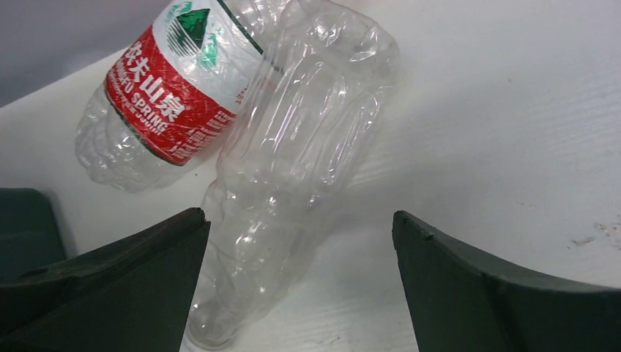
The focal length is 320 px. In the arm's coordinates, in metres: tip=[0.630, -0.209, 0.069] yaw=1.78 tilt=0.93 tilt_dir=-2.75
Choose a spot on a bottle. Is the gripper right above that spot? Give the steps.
Bottle: at (322, 83)
Where the gripper would land: (319, 209)
Gap right in the picture ≈ 0.002 m
Gap up in the picture ≈ 0.076 m
Picture right, in the arm's axes = (cos(yaw), sin(yaw)) = (cos(1.78), sin(1.78)) = (-0.208, 0.978)
Picture up, in the arm's axes = (-sin(yaw), cos(yaw)) = (-0.978, -0.208)
Move = gap right × picture right + gap up × picture up = 0.002 × (-0.208, 0.978) + 0.076 × (-0.978, -0.208) = (-0.075, -0.014) m
Target = tip + move = (0.630, -0.209) + (-0.075, -0.014) = (0.555, -0.223) m
Distance to move = √((-0.075)² + (-0.014)²) = 0.076 m
Lined up (within 0.02 m)? 0.076 ≥ 0.02, so no
